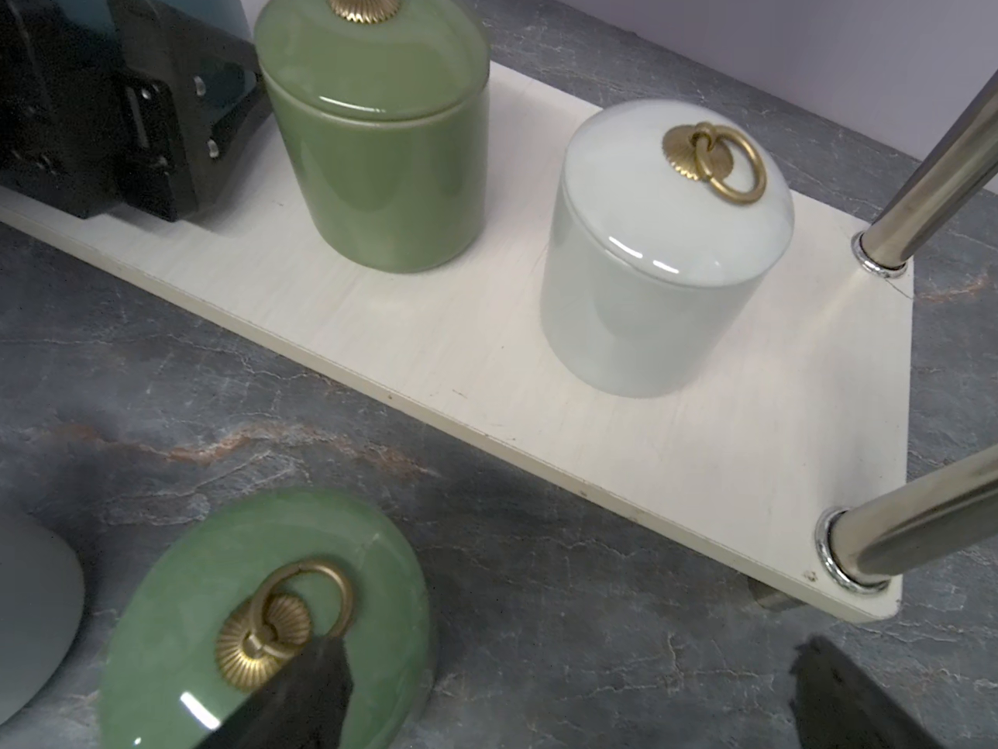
**Question:** What distance along the pointing axis separates the jaws from the white canister at (671, 231)? Round it. Tell me briefly.
**Answer:** 9 cm or so.

**Question:** I need the offset from my fingertips to the floor green canister at (371, 47) along my own left/right, up/down and forward/back axes. Round it. Tell me briefly.
**Answer:** Should be 6 cm left, 10 cm up and 12 cm forward.

**Question:** The white canister at (671, 231), left of the hand or right of it? Tell me briefly.
**Answer:** Right, no doubt.

**Question:** in gripper frame, up/down to the white canister at (671, 231)? Round it. Answer in a sentence.
**Answer:** The white canister at (671, 231) is 6 cm up.

